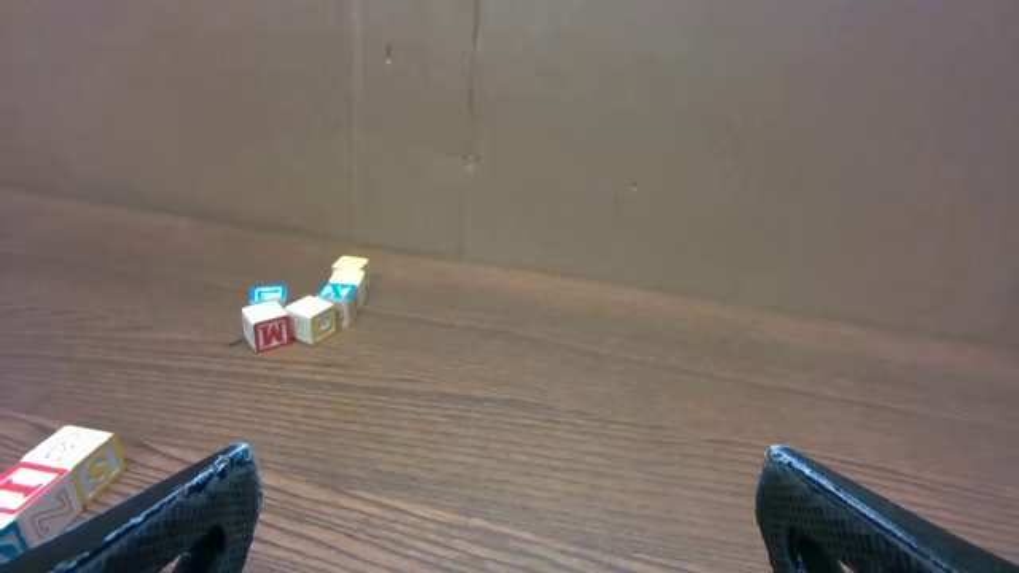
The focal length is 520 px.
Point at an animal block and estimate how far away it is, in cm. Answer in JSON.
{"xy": [266, 325], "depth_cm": 43.2}
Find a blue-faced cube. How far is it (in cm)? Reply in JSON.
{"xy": [266, 293], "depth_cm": 46.6}
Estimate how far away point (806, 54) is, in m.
0.494
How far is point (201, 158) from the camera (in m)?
0.679
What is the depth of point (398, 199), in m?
0.641
